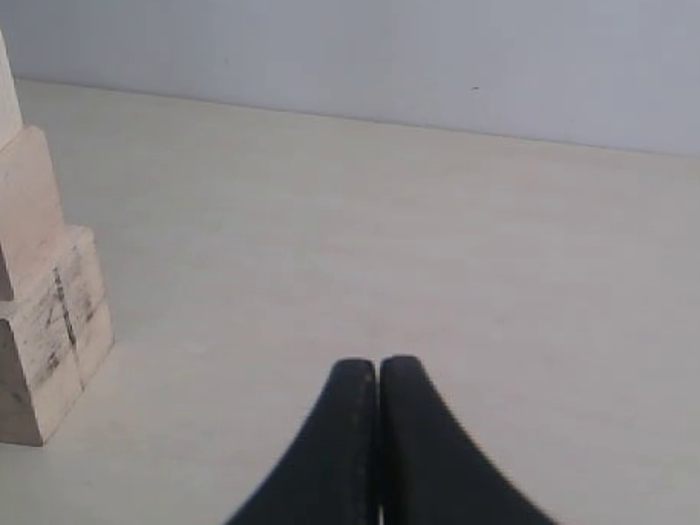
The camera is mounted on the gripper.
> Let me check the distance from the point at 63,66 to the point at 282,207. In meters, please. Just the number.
0.362
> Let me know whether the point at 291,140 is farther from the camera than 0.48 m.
yes
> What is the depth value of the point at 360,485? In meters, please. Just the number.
0.084
